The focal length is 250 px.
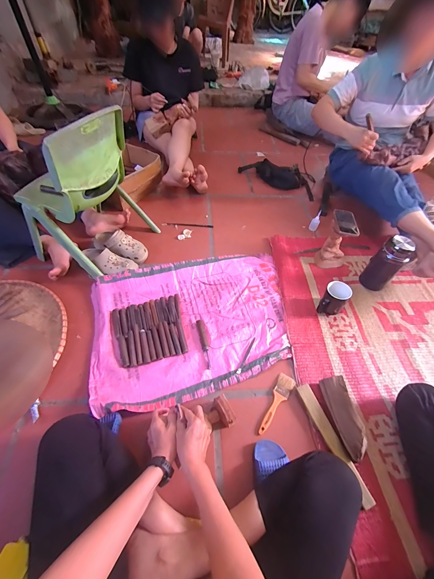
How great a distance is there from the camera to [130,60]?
4.938 feet

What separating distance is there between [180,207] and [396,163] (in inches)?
40.26

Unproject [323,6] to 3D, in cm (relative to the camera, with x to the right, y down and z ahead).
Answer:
(65.9, -174.5, 154.3)

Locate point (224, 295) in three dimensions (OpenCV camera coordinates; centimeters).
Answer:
(2.8, 2.3, 92.7)

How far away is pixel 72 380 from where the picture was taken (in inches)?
28.52

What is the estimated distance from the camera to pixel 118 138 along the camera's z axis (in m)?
0.828

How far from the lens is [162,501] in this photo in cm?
54.9

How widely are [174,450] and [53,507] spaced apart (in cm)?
25.2

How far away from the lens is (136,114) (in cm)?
160.7

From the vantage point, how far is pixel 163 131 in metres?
1.474

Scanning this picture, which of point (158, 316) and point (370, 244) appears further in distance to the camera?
point (370, 244)

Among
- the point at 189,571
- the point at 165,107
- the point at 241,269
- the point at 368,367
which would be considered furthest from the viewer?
the point at 165,107

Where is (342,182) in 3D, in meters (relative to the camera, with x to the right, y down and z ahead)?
(0.648, -0.553, 1.293)

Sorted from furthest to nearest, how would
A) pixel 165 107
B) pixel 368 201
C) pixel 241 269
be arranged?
1. pixel 165 107
2. pixel 368 201
3. pixel 241 269

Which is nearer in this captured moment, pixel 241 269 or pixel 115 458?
pixel 115 458

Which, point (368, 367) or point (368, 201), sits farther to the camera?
point (368, 201)

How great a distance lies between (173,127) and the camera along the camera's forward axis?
1479 millimetres

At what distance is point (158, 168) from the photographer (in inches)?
50.48

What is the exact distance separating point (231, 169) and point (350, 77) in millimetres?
697

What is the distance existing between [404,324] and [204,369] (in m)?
0.724

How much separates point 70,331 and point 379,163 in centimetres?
141.9

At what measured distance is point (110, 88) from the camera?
2031 millimetres

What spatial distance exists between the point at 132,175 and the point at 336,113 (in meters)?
0.955
